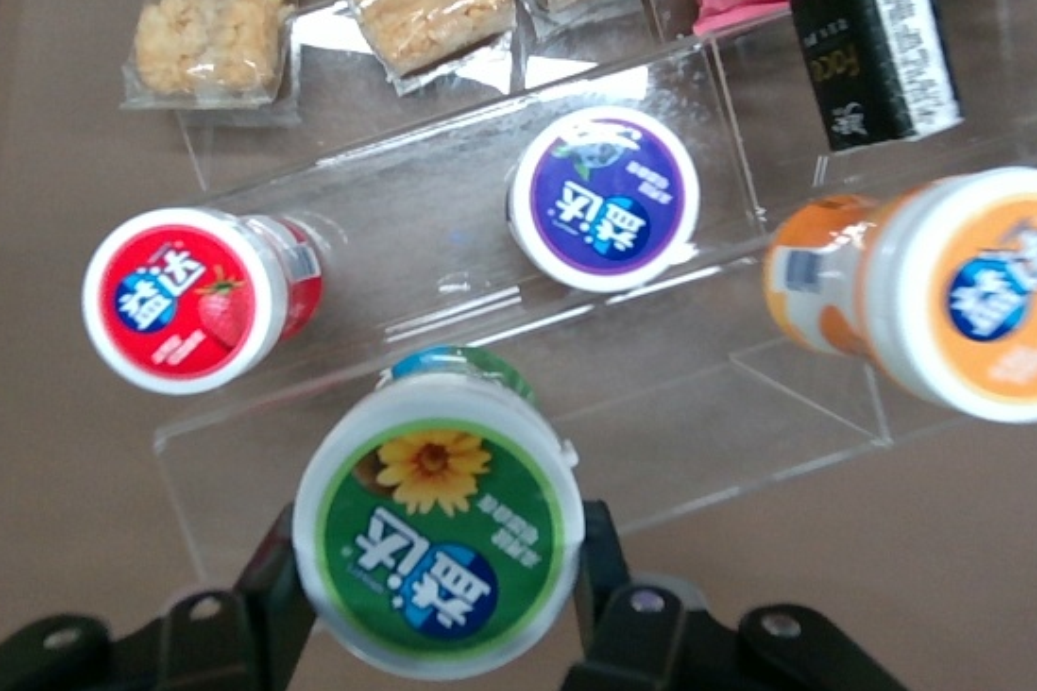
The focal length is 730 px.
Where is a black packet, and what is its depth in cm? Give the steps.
Pixel: (864, 14)
Edge pixels: (801, 48), (935, 16)
Size in pixels = sqrt((935 - 801)**2 + (48 - 16)**2) = 138 px
Actual size ~ 4.8 cm
Depth = focal length * actual size / size in pixels = 730 * 4.8 / 138 = 25.4 cm
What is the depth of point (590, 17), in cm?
35.9
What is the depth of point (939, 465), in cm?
39.5
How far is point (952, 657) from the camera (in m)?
0.401
